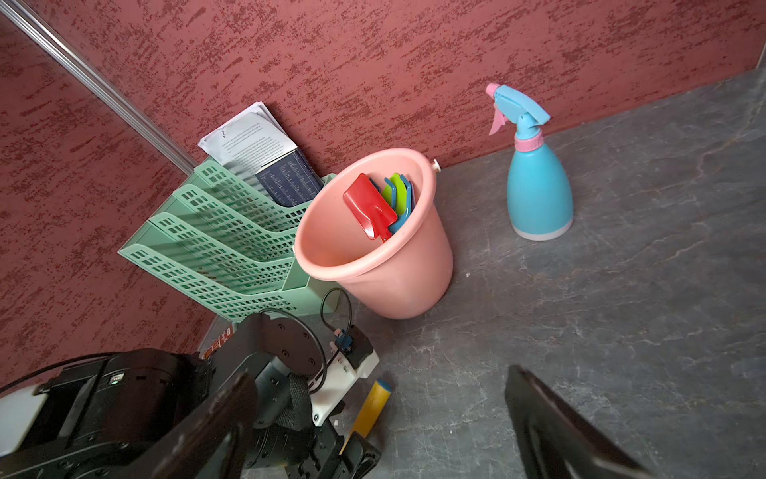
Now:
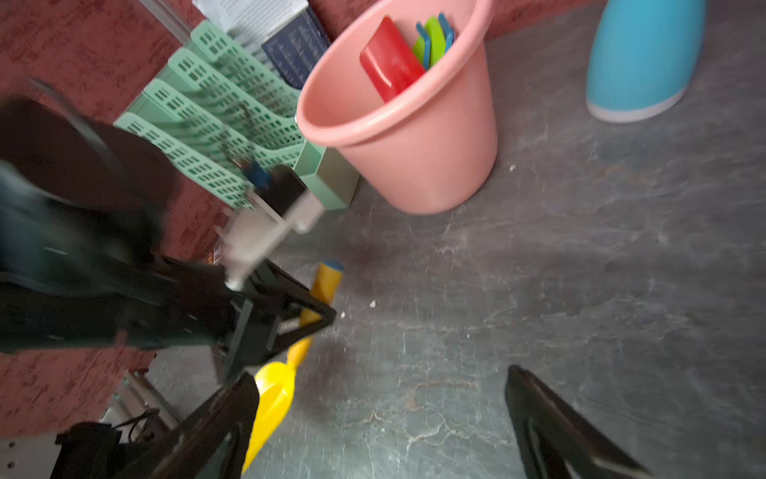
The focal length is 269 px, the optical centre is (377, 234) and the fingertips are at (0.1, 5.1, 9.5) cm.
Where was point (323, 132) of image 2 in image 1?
[322, 270]
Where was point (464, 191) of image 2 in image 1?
[434, 298]
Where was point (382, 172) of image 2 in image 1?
[369, 293]
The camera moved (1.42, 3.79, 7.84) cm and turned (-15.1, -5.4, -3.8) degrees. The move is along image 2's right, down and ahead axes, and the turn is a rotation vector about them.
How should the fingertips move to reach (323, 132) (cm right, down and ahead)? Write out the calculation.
In image 1: (322, 270)
Lens distortion: small, but non-square pixels can throw off triangulation
Estimated depth ≈ 24.4 cm
Right of the camera ≈ -5.0 cm
Down from the camera ≈ -8.6 cm
Offset = (right, down, depth) − fingertips = (-5.0, -8.6, 24.4) − (0.1, 5.1, 9.5) = (-5.1, -13.7, 14.9) cm
Between the fingers? no
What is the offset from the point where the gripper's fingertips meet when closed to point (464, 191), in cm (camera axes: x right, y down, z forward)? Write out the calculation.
In image 1: (434, 298)
Lens distortion: small, but non-square pixels can throw off triangulation
Estimated depth ≈ 32.3 cm
Right of the camera ≈ 10.5 cm
Down from the camera ≈ -4.8 cm
Offset = (right, down, depth) − fingertips = (10.5, -4.8, 32.3) − (0.1, 5.1, 9.5) = (10.4, -9.9, 22.8) cm
Between the fingers? no
